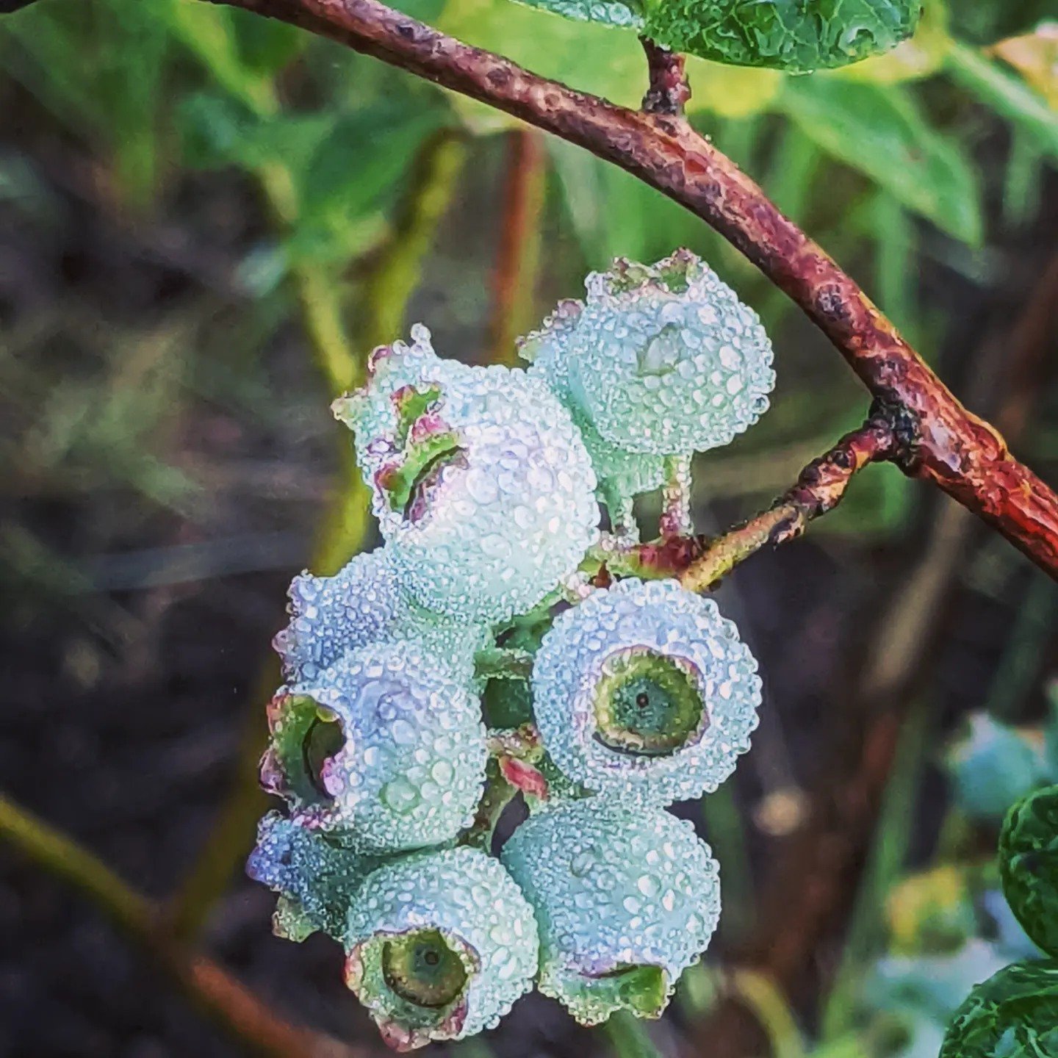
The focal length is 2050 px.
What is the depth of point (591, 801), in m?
0.10
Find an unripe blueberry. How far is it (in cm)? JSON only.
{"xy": [472, 480], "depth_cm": 9.2}
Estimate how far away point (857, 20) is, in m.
0.10
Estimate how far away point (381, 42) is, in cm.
9.8
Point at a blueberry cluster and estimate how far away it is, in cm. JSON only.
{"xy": [514, 676], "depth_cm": 9.9}
